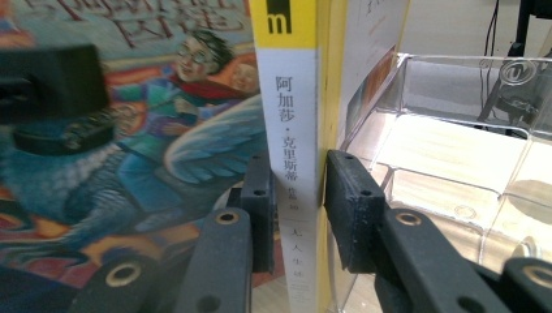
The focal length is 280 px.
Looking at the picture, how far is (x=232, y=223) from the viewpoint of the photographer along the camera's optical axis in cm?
6.9

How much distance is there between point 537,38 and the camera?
1.024 meters

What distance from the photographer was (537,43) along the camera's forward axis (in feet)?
3.393

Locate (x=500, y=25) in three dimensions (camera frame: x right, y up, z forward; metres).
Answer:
(0.833, 0.483, 1.040)

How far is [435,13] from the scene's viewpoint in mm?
1167

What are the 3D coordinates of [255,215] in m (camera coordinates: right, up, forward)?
(-0.005, -0.016, 0.078)

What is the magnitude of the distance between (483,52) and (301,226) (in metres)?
1.388

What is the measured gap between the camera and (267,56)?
66 mm

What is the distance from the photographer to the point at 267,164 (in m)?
0.094

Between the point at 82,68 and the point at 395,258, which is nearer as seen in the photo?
the point at 395,258

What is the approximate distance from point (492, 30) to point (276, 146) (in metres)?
1.357

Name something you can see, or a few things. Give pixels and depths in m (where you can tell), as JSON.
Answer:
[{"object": "clear plastic tray", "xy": [457, 131]}, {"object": "slim yellow book", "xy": [296, 149], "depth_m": 0.081}]

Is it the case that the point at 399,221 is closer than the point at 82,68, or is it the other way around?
the point at 399,221

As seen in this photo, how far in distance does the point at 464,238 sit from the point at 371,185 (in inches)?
8.24

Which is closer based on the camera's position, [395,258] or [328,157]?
[395,258]

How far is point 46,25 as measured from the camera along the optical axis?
97mm

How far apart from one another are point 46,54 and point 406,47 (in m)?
1.497

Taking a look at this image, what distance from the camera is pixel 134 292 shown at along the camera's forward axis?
0.167 feet
